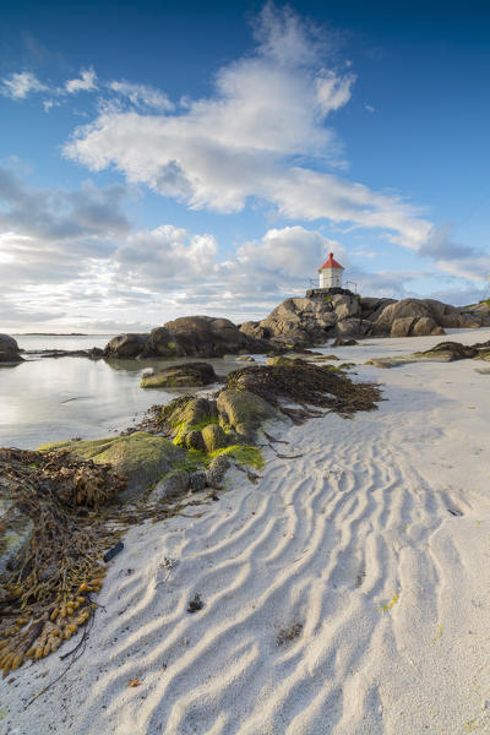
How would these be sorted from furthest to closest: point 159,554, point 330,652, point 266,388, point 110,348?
point 110,348
point 266,388
point 159,554
point 330,652

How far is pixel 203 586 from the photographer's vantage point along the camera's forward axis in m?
2.53

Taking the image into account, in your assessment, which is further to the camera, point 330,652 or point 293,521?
point 293,521

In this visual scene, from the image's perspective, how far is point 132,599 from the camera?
2.40 m

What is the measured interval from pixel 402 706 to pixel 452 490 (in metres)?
2.68

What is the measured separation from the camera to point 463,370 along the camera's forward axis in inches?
475

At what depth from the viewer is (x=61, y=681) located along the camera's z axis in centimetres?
183

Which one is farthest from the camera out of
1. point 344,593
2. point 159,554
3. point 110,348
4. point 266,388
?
point 110,348

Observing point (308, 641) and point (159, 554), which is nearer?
point (308, 641)

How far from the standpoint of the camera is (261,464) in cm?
470

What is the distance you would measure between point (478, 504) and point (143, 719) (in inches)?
137

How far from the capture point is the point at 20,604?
7.71 feet

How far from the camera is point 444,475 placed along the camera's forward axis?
420 centimetres

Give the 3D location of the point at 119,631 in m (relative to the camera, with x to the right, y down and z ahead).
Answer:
(-0.80, 1.69, 2.15)

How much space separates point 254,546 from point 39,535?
5.96ft

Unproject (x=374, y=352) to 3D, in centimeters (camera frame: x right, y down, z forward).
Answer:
(920, -109, 2397)

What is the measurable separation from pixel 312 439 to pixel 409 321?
32.0m

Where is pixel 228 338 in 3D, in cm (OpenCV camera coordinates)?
(-141, -245, 2869)

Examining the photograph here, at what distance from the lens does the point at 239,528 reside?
3264mm

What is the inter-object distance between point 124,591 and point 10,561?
906mm

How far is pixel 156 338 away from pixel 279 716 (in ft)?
86.6

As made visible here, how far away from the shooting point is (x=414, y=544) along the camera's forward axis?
2.94 metres

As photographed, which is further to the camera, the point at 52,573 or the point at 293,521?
the point at 293,521
